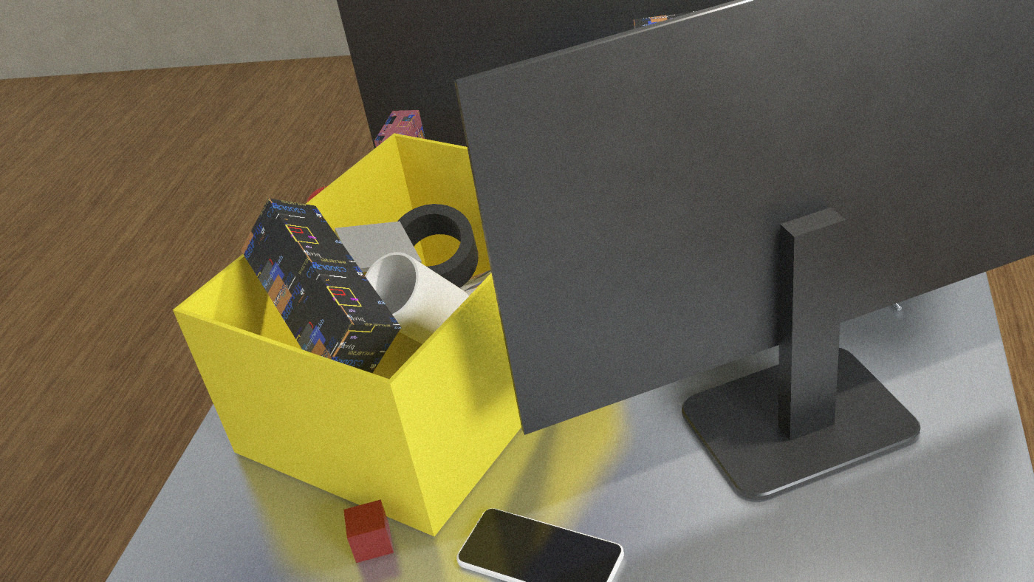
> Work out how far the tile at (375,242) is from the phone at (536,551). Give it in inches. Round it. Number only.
17
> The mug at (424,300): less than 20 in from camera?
No
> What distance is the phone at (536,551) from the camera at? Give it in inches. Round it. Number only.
42
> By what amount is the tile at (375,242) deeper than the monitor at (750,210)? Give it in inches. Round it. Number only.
11
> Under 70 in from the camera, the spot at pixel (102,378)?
No
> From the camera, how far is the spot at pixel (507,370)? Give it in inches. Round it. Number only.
46
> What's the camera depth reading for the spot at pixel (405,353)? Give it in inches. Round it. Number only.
53
